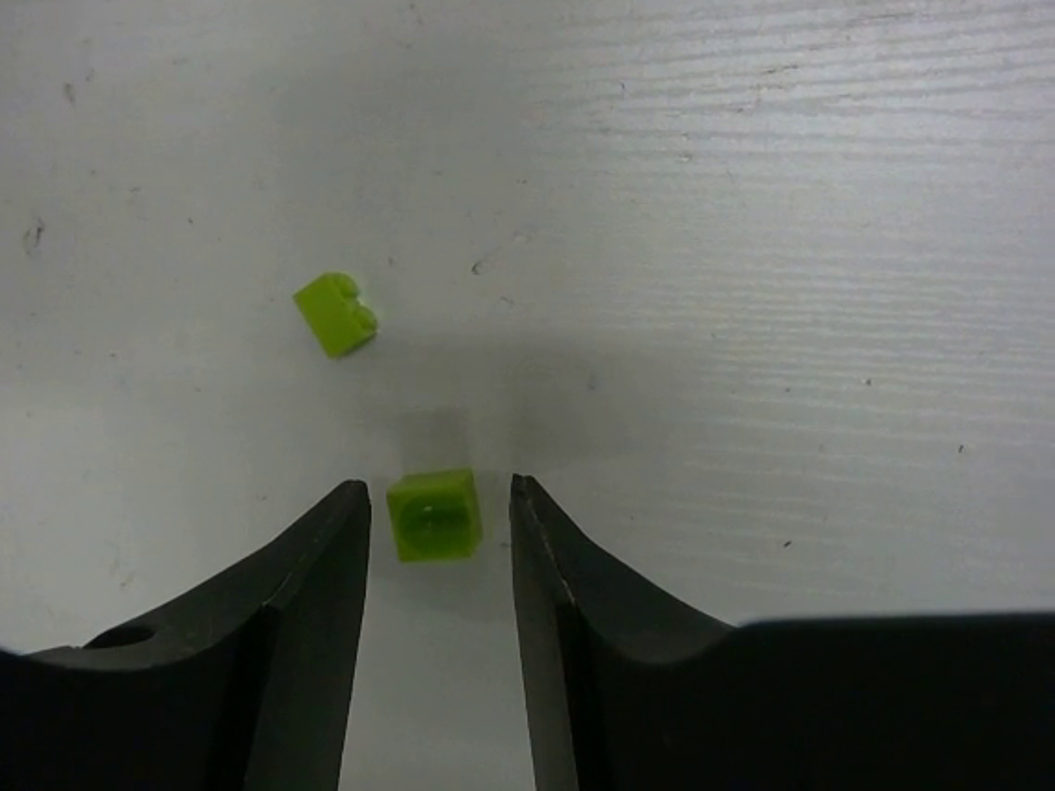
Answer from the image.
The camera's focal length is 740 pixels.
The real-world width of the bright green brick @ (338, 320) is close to 1.1 centimetres.
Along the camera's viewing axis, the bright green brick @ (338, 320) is 15.4 centimetres out.
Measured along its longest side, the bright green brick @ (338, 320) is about 1.7 centimetres.
